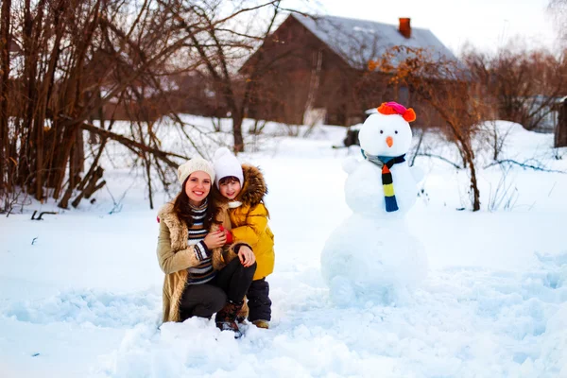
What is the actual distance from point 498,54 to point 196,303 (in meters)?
9.55

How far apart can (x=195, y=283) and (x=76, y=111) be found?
162 inches

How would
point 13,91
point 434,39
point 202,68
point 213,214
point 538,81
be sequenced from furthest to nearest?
point 434,39 > point 538,81 > point 202,68 > point 13,91 > point 213,214

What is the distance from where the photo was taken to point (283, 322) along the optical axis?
10.3 feet

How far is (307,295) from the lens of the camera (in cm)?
363

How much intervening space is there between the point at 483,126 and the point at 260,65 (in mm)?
4130

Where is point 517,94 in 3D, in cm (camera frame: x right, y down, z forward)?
(592, -240, 1371)

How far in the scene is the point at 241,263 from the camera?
291 cm

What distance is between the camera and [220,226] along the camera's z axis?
2.97m

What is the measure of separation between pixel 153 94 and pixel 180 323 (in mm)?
4836

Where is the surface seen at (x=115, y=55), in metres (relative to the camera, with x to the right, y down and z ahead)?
(-1.83, -1.46, 5.93)

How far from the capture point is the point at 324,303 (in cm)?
346

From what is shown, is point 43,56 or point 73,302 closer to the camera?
point 73,302

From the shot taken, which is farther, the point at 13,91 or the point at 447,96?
the point at 447,96

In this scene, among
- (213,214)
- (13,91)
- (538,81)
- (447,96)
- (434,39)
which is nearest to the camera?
(213,214)

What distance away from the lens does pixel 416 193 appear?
341cm

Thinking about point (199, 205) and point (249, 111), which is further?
point (249, 111)

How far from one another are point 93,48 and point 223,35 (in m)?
1.49

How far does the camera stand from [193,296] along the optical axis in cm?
286

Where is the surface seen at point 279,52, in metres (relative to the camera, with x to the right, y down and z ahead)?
(-0.14, -4.37, 17.33)

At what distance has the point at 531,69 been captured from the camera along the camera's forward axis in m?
14.2

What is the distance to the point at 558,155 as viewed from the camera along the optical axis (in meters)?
8.38

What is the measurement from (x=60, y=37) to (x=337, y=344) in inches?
175
